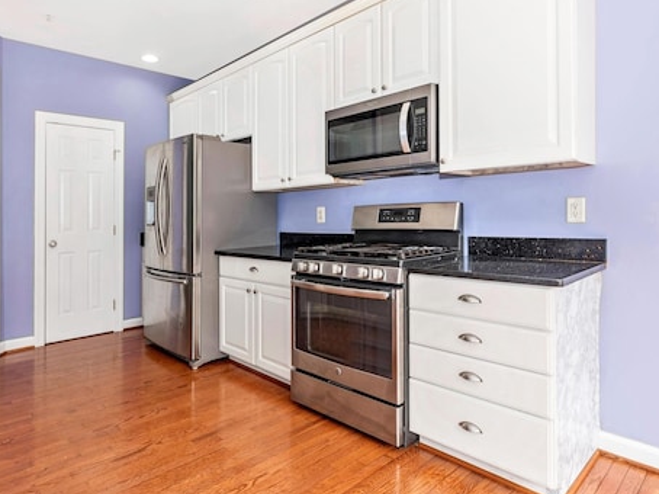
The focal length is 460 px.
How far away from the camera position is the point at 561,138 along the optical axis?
2041mm

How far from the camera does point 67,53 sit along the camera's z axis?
3912 millimetres

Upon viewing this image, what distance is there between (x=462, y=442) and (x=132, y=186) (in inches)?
146

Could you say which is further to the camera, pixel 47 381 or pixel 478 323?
pixel 47 381

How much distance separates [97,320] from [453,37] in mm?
3855

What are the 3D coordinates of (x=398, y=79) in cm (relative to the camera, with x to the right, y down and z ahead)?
(38, -95, 256)

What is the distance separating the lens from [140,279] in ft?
14.8

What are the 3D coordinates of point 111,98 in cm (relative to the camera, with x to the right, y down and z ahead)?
(-214, -146, 422)

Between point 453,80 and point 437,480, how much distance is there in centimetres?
186

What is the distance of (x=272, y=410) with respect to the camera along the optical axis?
2.72 meters

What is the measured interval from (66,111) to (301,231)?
8.07 feet

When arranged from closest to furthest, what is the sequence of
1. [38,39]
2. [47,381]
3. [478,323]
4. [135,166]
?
[478,323] → [47,381] → [38,39] → [135,166]

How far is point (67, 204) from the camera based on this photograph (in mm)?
3989

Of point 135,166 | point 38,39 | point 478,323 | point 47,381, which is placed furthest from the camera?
point 135,166

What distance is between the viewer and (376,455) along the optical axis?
2255 millimetres

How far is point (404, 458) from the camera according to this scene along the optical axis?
2.24 meters

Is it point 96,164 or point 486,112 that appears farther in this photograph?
point 96,164

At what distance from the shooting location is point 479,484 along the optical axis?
2052mm

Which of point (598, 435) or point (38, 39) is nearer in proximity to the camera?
point (598, 435)

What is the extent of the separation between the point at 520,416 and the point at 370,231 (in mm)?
1478

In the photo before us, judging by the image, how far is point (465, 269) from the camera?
6.82ft

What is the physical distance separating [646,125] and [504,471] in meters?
1.62

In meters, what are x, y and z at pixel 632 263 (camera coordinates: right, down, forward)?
(1.35, 0.07, 2.19)
